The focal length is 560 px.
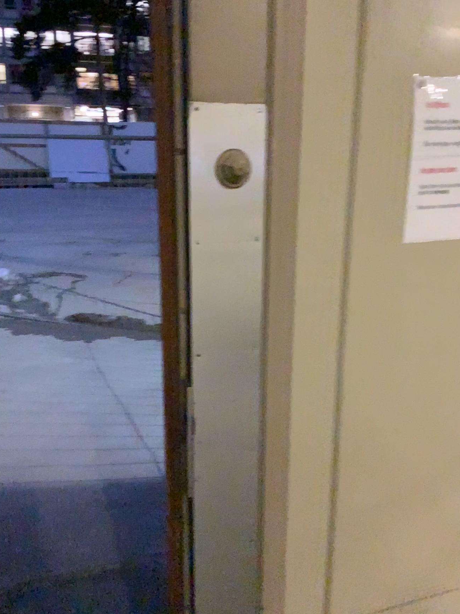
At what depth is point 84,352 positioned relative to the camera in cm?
458

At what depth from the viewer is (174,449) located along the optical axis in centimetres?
103

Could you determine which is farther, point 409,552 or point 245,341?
point 409,552

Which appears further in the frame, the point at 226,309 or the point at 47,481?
the point at 47,481

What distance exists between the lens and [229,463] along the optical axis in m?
1.06

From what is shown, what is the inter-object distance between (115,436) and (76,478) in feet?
1.50

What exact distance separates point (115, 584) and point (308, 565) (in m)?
1.10

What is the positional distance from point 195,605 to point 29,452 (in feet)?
6.91

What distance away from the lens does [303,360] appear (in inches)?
41.9

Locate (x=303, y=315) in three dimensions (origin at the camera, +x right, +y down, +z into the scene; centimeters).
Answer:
(14, 1, 103)

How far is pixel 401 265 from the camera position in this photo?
1079 mm

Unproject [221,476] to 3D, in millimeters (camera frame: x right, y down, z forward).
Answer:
(-16, 318, 1058)

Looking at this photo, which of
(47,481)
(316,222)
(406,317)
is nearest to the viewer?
(316,222)

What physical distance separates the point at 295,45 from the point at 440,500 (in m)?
0.99

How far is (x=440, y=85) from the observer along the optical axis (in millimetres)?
1010

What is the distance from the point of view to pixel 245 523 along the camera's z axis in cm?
111

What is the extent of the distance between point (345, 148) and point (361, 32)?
188mm

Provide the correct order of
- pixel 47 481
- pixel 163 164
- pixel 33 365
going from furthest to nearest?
pixel 33 365
pixel 47 481
pixel 163 164

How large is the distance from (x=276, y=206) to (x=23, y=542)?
1927mm

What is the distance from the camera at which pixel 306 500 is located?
44.9 inches

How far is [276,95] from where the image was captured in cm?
90

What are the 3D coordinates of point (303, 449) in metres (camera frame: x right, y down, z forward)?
(0.14, 0.28, 1.11)

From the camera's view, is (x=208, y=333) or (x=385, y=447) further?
(x=385, y=447)
